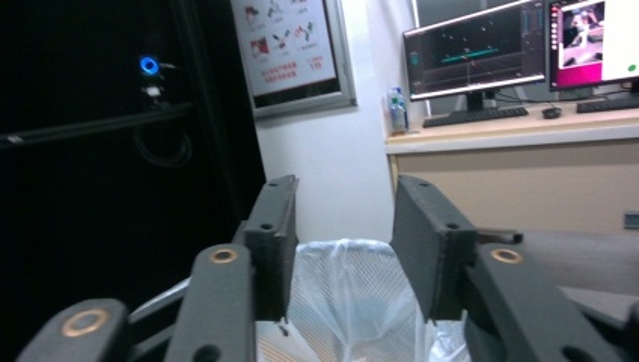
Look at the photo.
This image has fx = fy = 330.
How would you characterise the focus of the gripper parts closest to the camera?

Slightly blurred

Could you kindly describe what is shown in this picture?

The picture shows dark gripper fingers in front of a translucent plastic liner, with a dark area on the left, a framed poster on a white wall, and a desk with two monitors on the right.

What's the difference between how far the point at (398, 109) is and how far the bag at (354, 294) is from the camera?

3.9 ft farther.

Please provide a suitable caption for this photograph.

A robotic gripper is positioned in front of a bin lined with a translucent plastic bag.

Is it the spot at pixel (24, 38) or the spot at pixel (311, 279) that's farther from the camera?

The farther one is the spot at pixel (24, 38).

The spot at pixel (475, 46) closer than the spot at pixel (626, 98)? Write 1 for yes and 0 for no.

0

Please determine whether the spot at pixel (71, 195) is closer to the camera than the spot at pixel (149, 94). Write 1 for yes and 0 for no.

1

